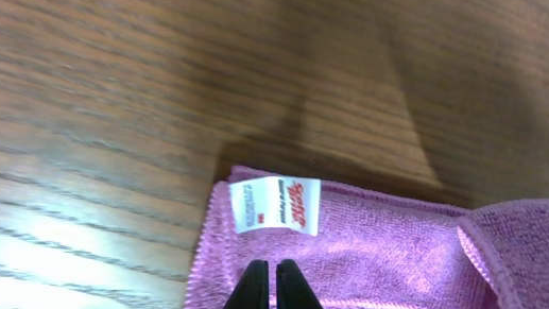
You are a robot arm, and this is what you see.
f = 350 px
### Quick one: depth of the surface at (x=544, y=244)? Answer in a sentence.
Relative to the camera, the surface at (x=544, y=244) sits at a depth of 13.2 cm.

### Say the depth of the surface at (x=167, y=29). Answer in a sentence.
Seen from the camera, the surface at (x=167, y=29) lies at a depth of 13.7 cm.

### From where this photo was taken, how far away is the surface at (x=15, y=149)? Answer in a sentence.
The surface at (x=15, y=149) appears at a camera distance of 12.8 cm.

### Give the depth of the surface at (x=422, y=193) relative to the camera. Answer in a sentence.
From the viewpoint of this photo, the surface at (x=422, y=193) is 18.4 cm away.

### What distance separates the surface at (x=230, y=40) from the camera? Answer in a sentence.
From the lens, the surface at (x=230, y=40) is about 14.5 cm away.

